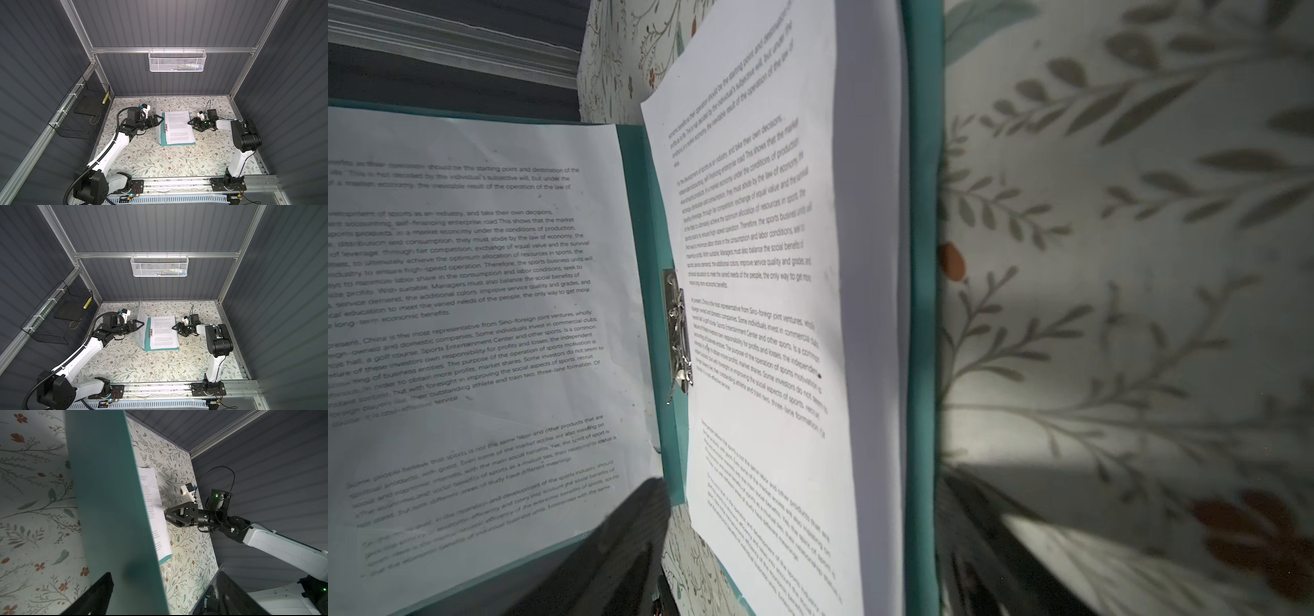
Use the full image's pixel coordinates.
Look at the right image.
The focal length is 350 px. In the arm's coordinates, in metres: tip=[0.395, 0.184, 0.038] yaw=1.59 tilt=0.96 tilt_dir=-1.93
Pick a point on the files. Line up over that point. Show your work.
Files: pixel (765, 268)
Spot straight below the gripper: (857, 465)
Error right in the picture ≈ -0.053 m
Error up in the picture ≈ 0.054 m
Picture right, in the arm's axes = (cos(yaw), sin(yaw)) = (cos(1.59), sin(1.59)) = (-0.019, 1.000)
Picture up, in the arm's axes = (-sin(yaw), cos(yaw)) = (-1.000, -0.019)
Move = error right * picture right + error up * picture up = -0.053 * (-0.019, 1.000) + 0.054 * (-1.000, -0.019) = (-0.053, -0.054) m
New position = tip + move = (0.395, 0.184) + (-0.053, -0.054) = (0.342, 0.130) m
Length of the move = sqrt((-0.053)^2 + (-0.054)^2) = 0.076 m
Lined up before moving (within 0.02 m)? 0.076 >= 0.02, so no
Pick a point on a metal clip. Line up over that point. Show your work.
Metal clip: pixel (678, 329)
Spot straight below the gripper: (857, 465)
Error right in the picture ≈ -0.181 m
Error up in the picture ≈ 0.004 m
Picture right, in the arm's axes = (cos(yaw), sin(yaw)) = (cos(1.59), sin(1.59)) = (-0.019, 1.000)
Picture up, in the arm's axes = (-sin(yaw), cos(yaw)) = (-1.000, -0.019)
Move = error right * picture right + error up * picture up = -0.181 * (-0.019, 1.000) + 0.004 * (-1.000, -0.019) = (-0.001, -0.181) m
New position = tip + move = (0.395, 0.184) + (-0.001, -0.181) = (0.394, 0.003) m
Length of the move = sqrt((-0.001)^2 + (-0.181)^2) = 0.181 m
Lined up before moving (within 0.02 m)? 0.181 >= 0.02, so no
